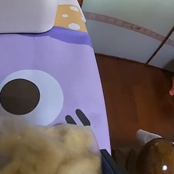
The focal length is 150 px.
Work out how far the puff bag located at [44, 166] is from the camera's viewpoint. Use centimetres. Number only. 8.0
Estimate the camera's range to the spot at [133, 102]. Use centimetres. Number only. 109.0
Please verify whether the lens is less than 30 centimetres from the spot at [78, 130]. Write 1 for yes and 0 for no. 1
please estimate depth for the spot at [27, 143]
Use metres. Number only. 0.088
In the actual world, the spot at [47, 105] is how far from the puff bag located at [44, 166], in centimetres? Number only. 6.6
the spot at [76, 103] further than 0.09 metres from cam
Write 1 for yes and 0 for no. 1
